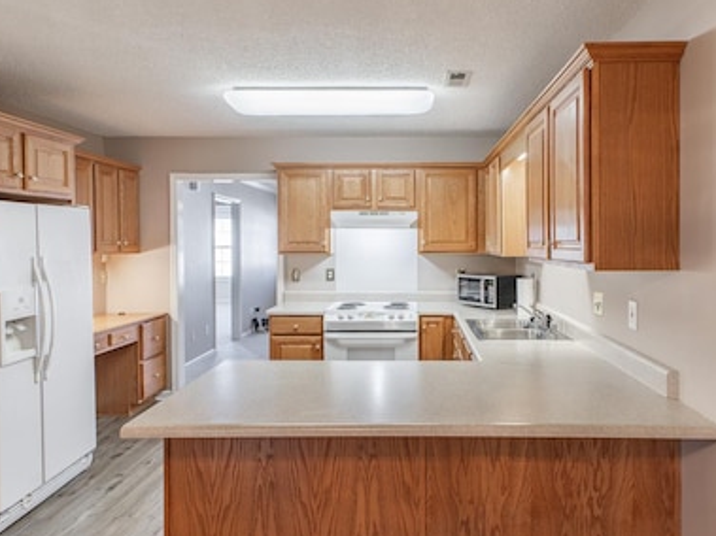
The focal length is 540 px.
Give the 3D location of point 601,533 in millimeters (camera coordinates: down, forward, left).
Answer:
(953, 1882, -879)

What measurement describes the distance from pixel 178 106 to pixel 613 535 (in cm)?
364

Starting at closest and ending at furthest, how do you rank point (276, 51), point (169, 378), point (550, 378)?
1. point (550, 378)
2. point (276, 51)
3. point (169, 378)

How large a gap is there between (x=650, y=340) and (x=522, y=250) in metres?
1.26

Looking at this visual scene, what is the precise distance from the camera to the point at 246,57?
9.36 feet

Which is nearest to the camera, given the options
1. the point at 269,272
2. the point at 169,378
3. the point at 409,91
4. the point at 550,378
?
the point at 550,378

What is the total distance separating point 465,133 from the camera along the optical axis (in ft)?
15.5

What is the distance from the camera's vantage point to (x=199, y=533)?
1.98 m

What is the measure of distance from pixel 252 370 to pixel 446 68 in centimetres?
192

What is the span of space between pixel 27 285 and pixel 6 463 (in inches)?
36.2

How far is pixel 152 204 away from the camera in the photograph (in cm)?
514

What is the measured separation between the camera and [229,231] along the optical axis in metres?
8.27

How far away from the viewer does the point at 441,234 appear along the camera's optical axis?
4749 mm

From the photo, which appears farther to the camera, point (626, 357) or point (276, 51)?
point (276, 51)

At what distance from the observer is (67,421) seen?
11.3ft

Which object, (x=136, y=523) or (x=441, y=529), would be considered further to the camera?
(x=136, y=523)

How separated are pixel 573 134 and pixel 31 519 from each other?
340 cm

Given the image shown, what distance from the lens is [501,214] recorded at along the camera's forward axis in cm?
368

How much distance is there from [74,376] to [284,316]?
161 centimetres

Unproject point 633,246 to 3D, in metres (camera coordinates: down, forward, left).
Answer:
(-0.07, 1.79, -0.95)

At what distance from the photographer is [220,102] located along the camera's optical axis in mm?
3785

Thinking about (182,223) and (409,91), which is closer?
(409,91)

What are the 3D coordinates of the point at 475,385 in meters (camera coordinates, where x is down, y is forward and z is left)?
(0.47, 2.13, -0.47)
